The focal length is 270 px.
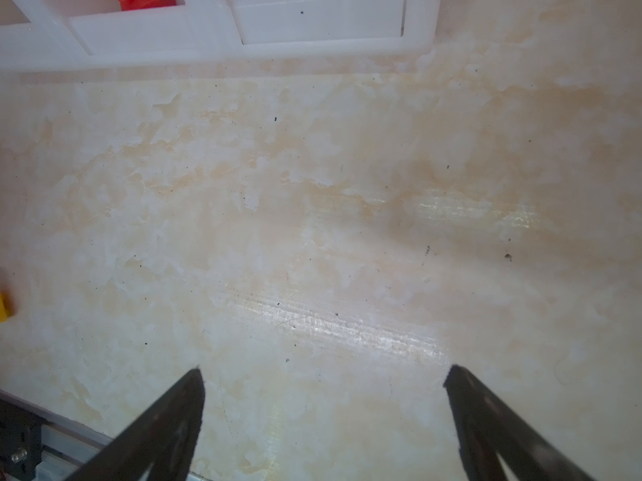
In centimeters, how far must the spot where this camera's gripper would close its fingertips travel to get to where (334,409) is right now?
13.0

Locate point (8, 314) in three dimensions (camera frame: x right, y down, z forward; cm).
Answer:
(-33.5, 7.4, 29.7)

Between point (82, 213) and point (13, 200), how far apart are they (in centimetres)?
9.4

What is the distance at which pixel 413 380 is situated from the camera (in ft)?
0.611

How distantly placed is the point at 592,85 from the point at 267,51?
17.9cm

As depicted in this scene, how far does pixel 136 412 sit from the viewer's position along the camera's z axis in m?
0.262

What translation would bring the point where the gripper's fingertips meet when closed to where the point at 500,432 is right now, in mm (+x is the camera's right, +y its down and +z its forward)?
(45, -2, -27)

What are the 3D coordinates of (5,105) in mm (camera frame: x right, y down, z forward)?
(-308, -124, 263)

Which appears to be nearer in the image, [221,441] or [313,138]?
[313,138]

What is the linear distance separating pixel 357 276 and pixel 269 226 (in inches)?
2.87

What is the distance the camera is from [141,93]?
0.717 ft

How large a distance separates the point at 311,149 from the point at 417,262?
10.1 centimetres

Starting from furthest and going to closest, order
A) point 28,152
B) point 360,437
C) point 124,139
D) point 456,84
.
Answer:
1. point 28,152
2. point 124,139
3. point 360,437
4. point 456,84

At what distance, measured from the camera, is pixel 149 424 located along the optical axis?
0.230 ft

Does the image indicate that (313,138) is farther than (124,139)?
No

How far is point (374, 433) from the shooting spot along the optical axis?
7.82 inches

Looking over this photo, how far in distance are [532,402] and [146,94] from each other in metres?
0.344

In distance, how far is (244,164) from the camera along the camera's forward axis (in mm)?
201

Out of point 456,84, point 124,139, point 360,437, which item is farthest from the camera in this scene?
point 124,139

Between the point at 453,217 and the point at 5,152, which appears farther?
the point at 5,152

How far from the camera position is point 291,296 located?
0.204 meters

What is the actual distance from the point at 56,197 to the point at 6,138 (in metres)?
0.082

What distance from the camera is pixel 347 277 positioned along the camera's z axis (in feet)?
0.624

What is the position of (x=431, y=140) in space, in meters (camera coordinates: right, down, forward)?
(0.068, -0.058, 0.165)

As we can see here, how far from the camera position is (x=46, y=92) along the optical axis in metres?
0.246

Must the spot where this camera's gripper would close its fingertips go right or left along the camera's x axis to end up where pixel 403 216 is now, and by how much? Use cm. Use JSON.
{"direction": "right", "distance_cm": 5.4}

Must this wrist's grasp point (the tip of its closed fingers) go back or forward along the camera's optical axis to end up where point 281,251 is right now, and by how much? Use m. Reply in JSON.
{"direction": "forward", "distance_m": 0.105}
